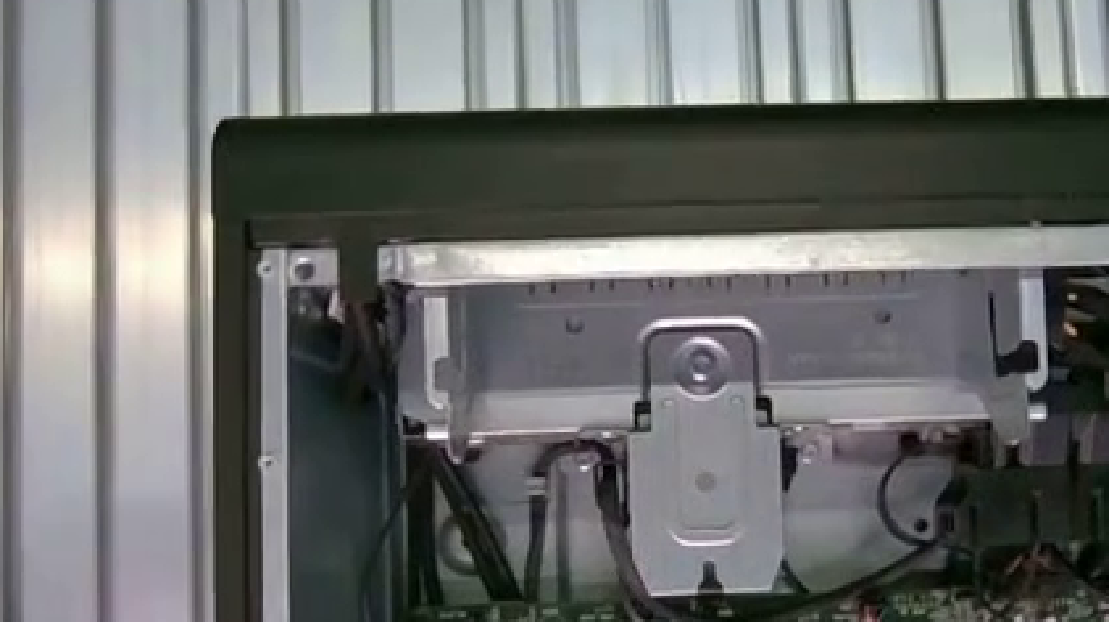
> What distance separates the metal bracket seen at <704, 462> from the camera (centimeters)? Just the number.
33.5
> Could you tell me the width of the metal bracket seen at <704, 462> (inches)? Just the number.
1.9
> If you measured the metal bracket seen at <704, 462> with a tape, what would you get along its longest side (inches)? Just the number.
3.3
